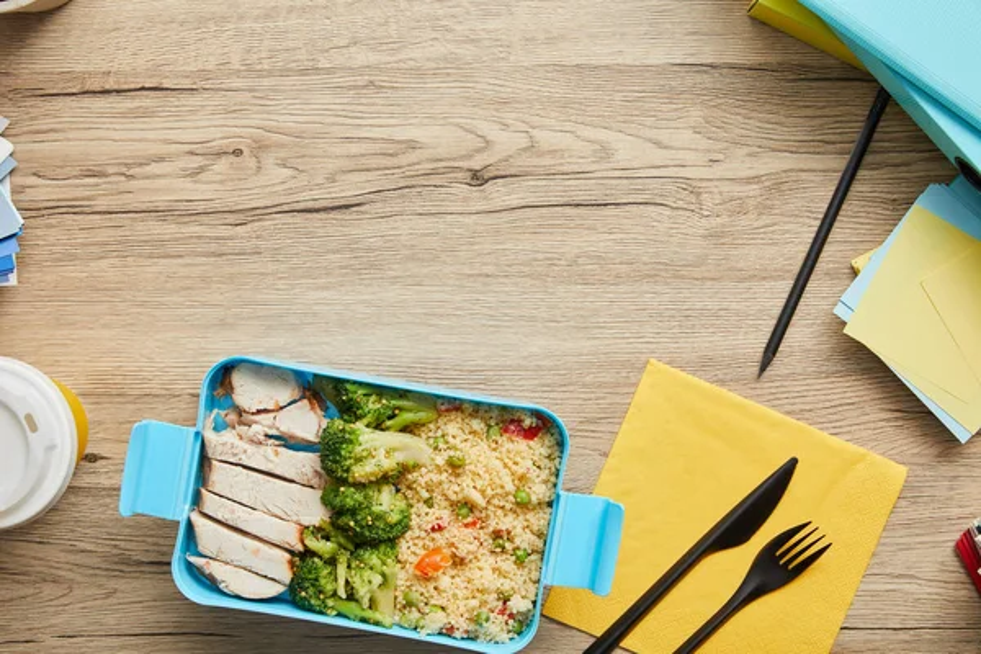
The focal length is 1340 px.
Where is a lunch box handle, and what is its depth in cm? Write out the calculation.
Location: (584, 543)
Endpoints: (577, 587), (591, 496)
Size in the image = sqrt((591 - 577)^2 + (587 - 496)^2) = 92 px
Actual size: about 5.1 cm
Depth = focal length * actual size / size in the image = 1340 * 5.1 / 92 = 74.3 cm
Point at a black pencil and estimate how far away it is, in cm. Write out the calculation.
Location: (824, 228)
Endpoints: (759, 375), (883, 90)
Size in the image = sqrt((883 - 759)^2 + (375 - 90)^2) = 311 px
Actual size: about 18.6 cm
Depth = focal length * actual size / size in the image = 1340 * 18.6 / 311 = 80.1 cm
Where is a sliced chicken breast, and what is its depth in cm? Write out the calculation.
Location: (265, 492)
Endpoints: (203, 471), (329, 515)
Size in the image = sqrt((329 - 203)^2 + (515 - 471)^2) = 133 px
Actual size: about 7.5 cm
Depth = focal length * actual size / size in the image = 1340 * 7.5 / 133 = 75.6 cm
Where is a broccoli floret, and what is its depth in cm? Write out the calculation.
Location: (378, 404)
Endpoints: (314, 386), (435, 417)
Size in the image = sqrt((435 - 314)^2 + (417 - 386)^2) = 125 px
Actual size: about 7.1 cm
Depth = focal length * actual size / size in the image = 1340 * 7.1 / 125 = 76.1 cm
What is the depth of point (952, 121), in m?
0.772
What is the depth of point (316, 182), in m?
0.814
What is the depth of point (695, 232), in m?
0.812
